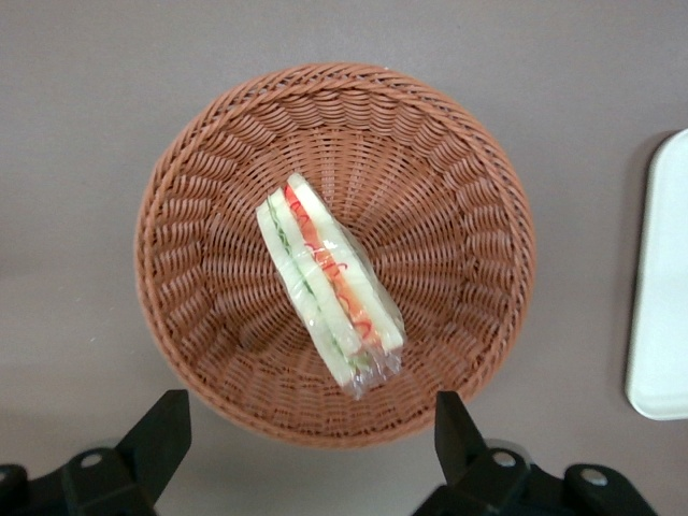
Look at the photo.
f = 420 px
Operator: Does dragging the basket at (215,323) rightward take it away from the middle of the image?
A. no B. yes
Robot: A. no
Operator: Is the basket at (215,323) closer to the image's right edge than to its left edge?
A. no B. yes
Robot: A. no
